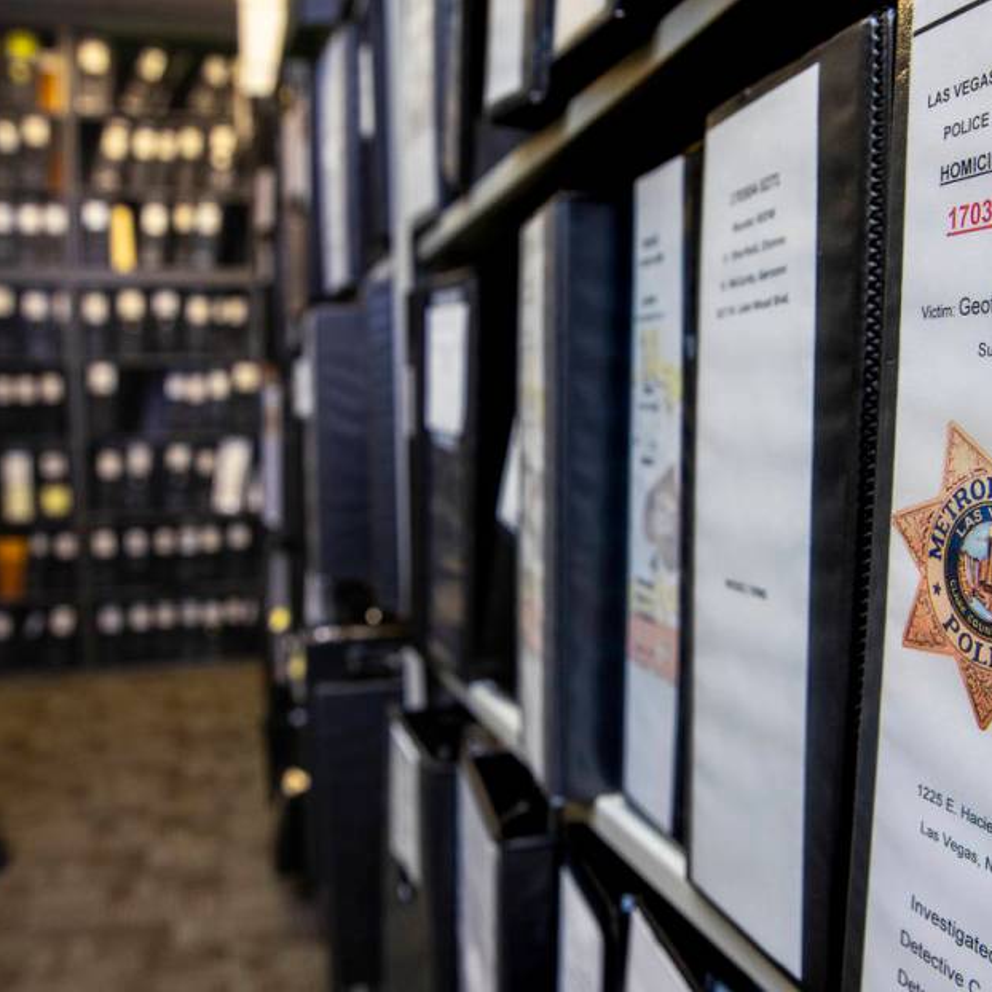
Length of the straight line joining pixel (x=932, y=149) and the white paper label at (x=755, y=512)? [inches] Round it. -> Just about 5 in.
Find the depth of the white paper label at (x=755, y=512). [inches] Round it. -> 16 in, roughly.
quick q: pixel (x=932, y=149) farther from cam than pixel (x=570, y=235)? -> nope
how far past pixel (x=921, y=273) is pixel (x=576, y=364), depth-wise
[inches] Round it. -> 9 in, approximately.
